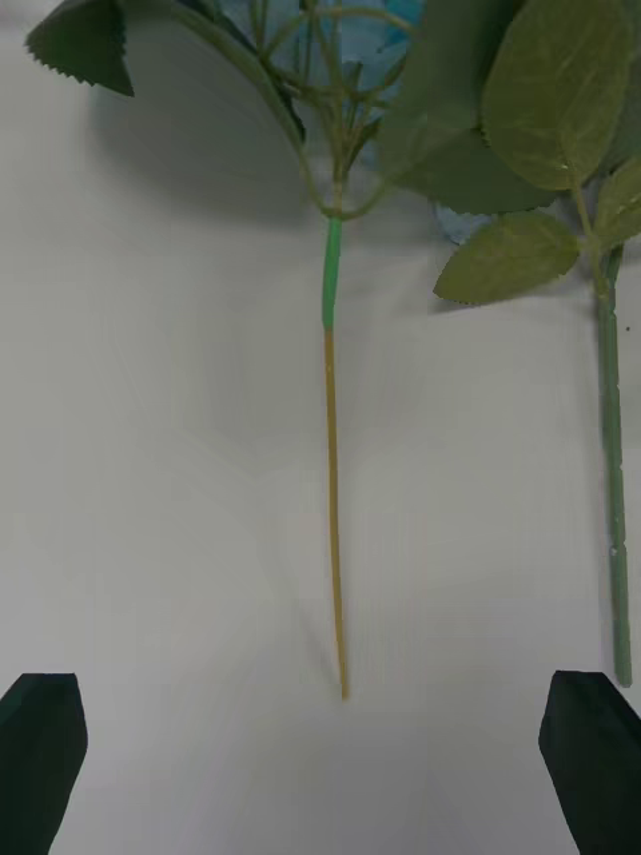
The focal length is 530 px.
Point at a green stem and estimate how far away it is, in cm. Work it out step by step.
Location: (606, 310)
Edges: (608, 256), (619, 682)
Span in pixels = sqrt((619 - 608)^2 + (682 - 256)^2) = 426 px
Physical span ≈ 18.5 cm
Depth = focal length * physical span / span in pixels = 530 * 18.5 / 426 = 23.0 cm
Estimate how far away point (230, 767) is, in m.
0.198
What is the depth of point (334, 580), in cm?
20.2
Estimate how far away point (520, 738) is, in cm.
22.1
